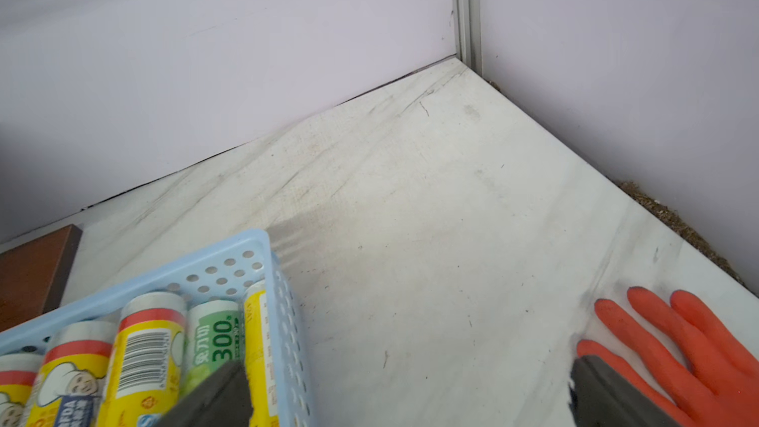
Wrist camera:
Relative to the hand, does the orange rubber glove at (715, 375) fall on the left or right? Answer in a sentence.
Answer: Aligning the TCP with the orange rubber glove at (715, 375) requires a shift to the right.
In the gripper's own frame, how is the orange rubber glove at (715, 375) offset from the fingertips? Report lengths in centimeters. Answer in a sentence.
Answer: In the end effector's own frame, reaching the orange rubber glove at (715, 375) takes a move of 19.7 centimeters right, 11.2 centimeters down and 8.1 centimeters forward.
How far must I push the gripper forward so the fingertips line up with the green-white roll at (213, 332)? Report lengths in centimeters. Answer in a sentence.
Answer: Ignoring sideways offset, the green-white roll at (213, 332) is ahead of the fingertips along the gripper's axis by 12.0 centimeters.
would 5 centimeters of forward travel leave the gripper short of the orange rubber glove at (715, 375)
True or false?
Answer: True
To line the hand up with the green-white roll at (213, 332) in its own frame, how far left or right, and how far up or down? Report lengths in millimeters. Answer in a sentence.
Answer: The sideways and vertical offset from the gripper's axis to the green-white roll at (213, 332) is 151 millimeters left and 123 millimeters down.
